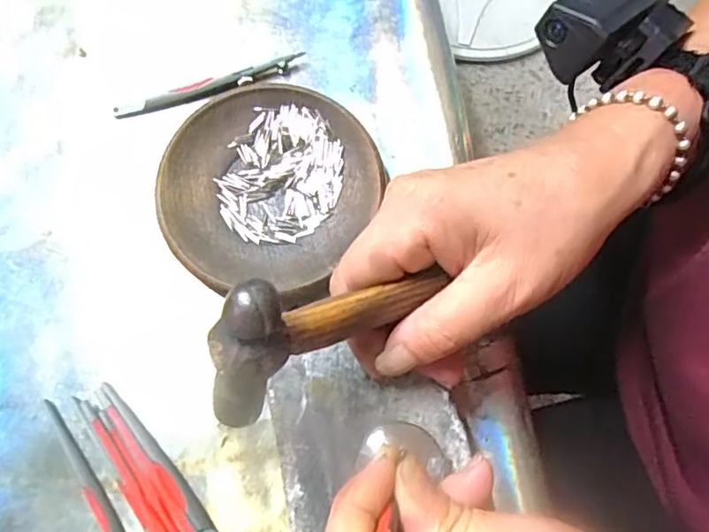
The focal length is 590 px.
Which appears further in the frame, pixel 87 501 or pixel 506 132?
pixel 506 132

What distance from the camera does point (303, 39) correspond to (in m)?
0.33

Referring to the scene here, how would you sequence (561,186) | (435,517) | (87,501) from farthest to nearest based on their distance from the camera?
1. (87,501)
2. (561,186)
3. (435,517)

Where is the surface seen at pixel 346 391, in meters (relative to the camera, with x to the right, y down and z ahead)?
(-0.003, 0.054, 0.252)

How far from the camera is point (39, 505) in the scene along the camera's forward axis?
0.28m

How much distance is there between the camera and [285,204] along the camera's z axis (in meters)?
0.31

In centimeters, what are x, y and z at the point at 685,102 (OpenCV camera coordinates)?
(13.3, -6.6, 23.6)

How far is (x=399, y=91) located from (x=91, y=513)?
265 millimetres

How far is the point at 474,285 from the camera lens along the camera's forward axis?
8.33 inches

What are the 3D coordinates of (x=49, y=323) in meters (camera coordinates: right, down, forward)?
(-0.154, 0.029, 0.297)

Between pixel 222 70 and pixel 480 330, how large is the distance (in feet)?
0.69

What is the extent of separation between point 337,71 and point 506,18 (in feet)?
2.24

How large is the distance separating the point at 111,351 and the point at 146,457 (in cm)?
5.5

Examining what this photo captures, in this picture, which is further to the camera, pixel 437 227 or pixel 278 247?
pixel 278 247

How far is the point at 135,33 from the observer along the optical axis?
33.6 cm

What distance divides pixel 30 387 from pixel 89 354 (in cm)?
3.1

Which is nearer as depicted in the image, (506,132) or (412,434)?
(412,434)

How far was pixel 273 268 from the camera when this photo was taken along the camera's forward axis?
0.973 ft

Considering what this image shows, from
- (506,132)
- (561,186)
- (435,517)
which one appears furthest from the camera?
(506,132)

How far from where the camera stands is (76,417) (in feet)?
0.92

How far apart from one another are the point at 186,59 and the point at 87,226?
0.351 ft

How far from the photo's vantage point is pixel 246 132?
31.6cm

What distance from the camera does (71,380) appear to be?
28.7 centimetres
